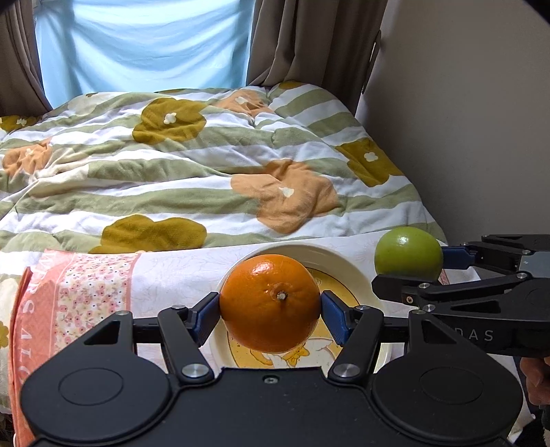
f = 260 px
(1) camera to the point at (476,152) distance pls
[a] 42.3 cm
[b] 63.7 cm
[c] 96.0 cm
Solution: b
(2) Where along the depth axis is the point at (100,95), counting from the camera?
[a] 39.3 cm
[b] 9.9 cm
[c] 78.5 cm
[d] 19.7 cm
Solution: c
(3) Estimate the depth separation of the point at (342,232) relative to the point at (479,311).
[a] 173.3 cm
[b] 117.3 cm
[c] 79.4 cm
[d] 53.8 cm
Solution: d
